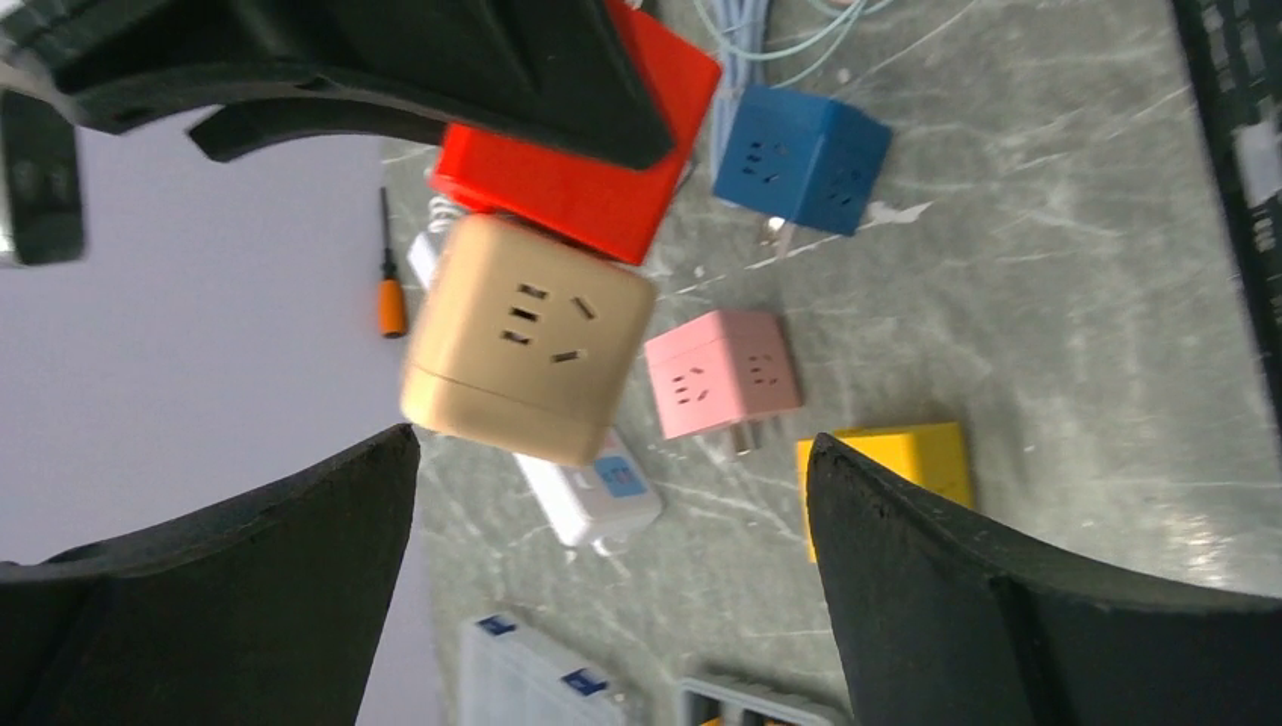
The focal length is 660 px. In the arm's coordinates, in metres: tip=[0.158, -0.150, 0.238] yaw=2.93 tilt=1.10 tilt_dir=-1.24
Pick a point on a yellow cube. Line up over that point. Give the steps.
Yellow cube: pixel (919, 452)
Going straight down, the gripper lands at: (975, 399)
Offset right in the image ≈ -0.005 m
Offset up in the image ≈ -0.020 m
Image right, in the arm's axes = (cos(yaw), sin(yaw)) = (cos(2.93), sin(2.93)) = (-0.978, 0.210)
Image up, in the arm's axes = (-sin(yaw), cos(yaw)) = (-0.210, -0.978)
Move = offset right * image right + offset up * image up = -0.005 * (-0.978, 0.210) + (-0.020) * (-0.210, -0.978) = (0.009, 0.019) m
Goal = tip + move = (0.158, -0.150) + (0.009, 0.019) = (0.167, -0.131) m
Distance to move = sqrt(0.009^2 + 0.019^2) = 0.021 m
Lined up before moving (within 0.02 m)? 0.021 >= 0.02, so no
